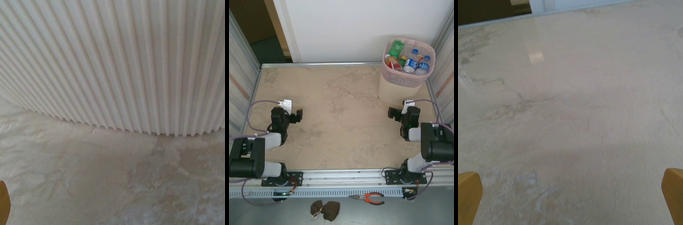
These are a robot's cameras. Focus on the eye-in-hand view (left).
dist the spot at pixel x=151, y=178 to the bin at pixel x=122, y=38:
3.2 in
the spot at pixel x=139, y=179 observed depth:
5.5 in
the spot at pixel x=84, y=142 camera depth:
6.2 in
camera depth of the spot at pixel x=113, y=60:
3.9 in
